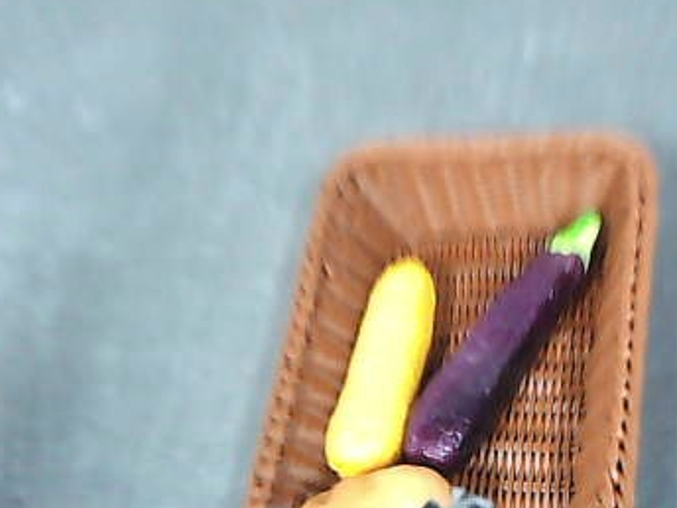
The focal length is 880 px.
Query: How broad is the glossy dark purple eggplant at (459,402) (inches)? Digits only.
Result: 1.4
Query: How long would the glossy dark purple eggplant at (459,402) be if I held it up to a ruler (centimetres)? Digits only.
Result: 16.7
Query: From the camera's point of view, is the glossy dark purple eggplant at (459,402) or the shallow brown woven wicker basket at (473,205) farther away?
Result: shallow brown woven wicker basket
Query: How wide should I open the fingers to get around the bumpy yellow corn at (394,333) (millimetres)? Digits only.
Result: 38
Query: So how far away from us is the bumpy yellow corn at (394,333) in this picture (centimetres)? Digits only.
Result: 47.6
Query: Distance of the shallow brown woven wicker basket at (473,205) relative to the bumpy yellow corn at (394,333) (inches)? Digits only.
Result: 4.0
